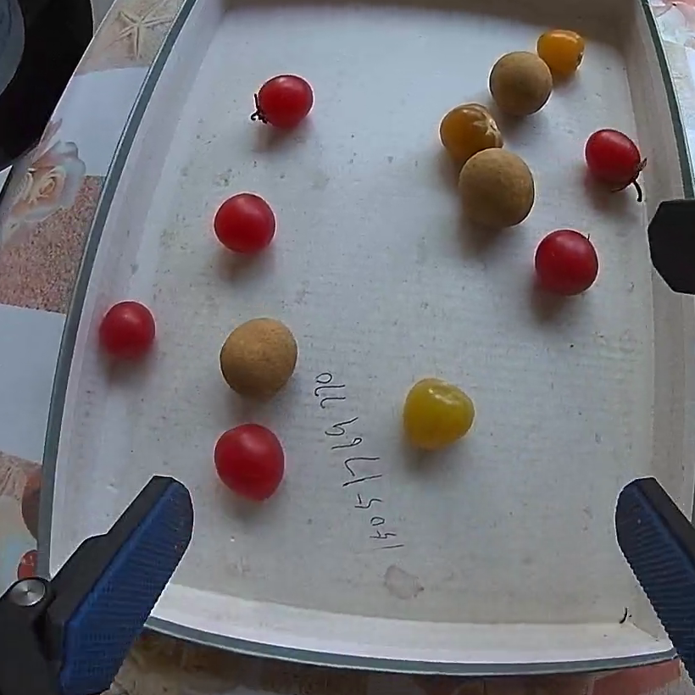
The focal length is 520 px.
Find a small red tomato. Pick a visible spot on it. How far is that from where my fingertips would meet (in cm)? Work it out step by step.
Where the fingertips would meet: at (402, 468), depth ≈ 13.1 cm
Small red tomato: at (565, 255), depth ≈ 16.9 cm
Ahead = object depth - fingertip depth = 16.9 - 13.1 = 3.8 cm
Right of the fingertips ≈ 5.5 cm
Down from the fingertips ≈ -6.1 cm
Distance = √(ahead² + right² + down²) = √(3.8² + 5.5² + (-6.1)²) = 9.0 cm
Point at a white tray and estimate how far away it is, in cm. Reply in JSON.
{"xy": [504, 573], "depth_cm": 16.2}
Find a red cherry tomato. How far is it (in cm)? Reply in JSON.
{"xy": [250, 458], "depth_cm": 15.1}
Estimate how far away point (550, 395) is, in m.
0.177
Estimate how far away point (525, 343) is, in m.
0.181
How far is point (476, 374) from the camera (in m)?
0.177
